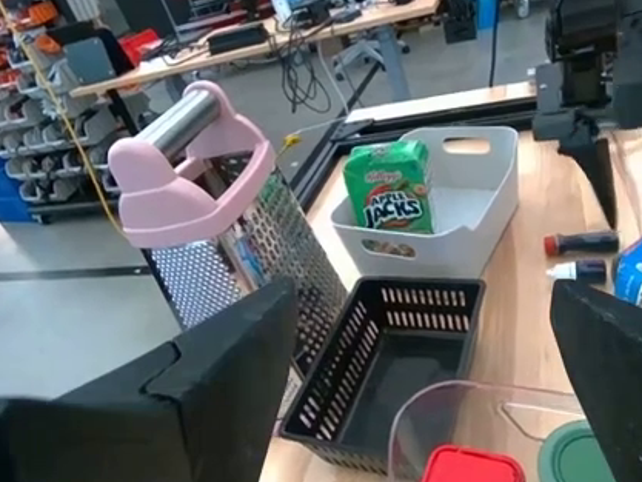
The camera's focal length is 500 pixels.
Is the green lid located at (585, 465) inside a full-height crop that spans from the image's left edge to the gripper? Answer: No.
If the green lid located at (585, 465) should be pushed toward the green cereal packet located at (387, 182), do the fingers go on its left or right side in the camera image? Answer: Right.
